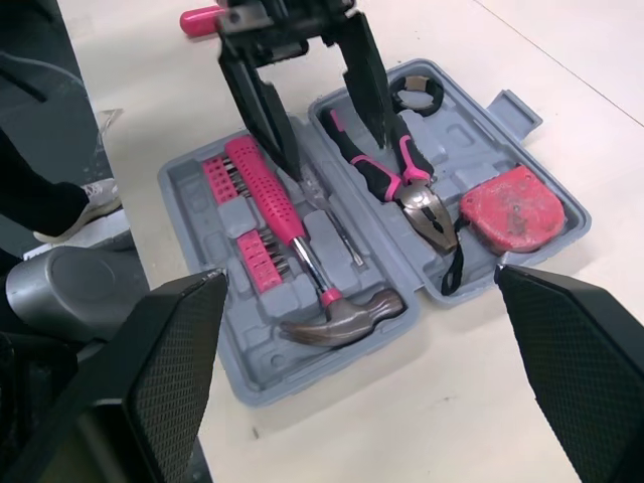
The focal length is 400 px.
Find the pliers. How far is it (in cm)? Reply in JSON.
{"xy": [424, 208], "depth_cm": 26.5}
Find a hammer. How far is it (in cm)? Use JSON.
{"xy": [349, 321], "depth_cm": 23.4}
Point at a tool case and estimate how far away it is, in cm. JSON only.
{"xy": [470, 141], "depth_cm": 29.6}
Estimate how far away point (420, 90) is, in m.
0.332
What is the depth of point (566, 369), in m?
0.073
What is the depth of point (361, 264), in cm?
25.2
